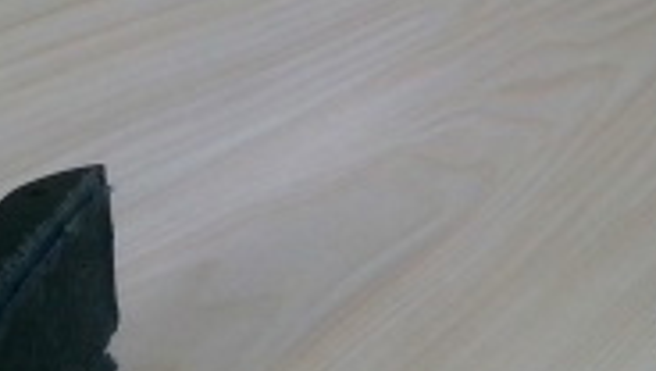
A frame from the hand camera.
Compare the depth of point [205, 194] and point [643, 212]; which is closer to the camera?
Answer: point [205, 194]
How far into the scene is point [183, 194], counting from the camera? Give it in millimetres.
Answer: 263
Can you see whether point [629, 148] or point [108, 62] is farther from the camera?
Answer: point [629, 148]
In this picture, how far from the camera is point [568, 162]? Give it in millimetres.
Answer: 320
